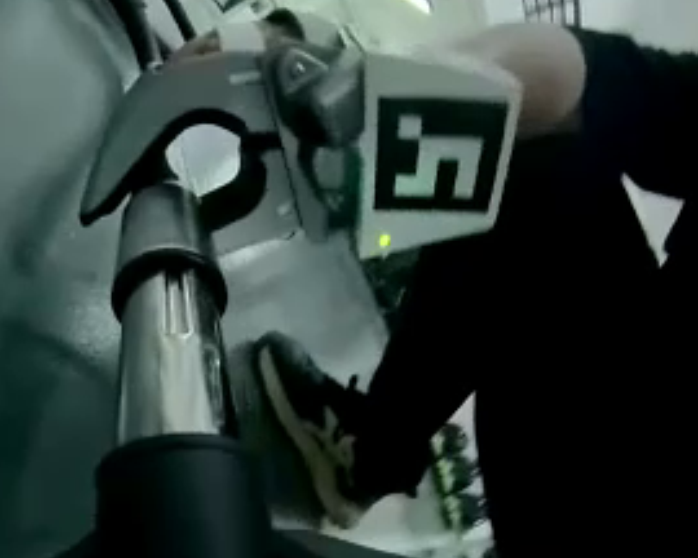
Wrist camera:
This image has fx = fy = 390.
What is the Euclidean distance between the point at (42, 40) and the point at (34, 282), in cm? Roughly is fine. 33cm.
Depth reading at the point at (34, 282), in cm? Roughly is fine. 19cm.
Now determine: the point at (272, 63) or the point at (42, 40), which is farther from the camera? The point at (42, 40).
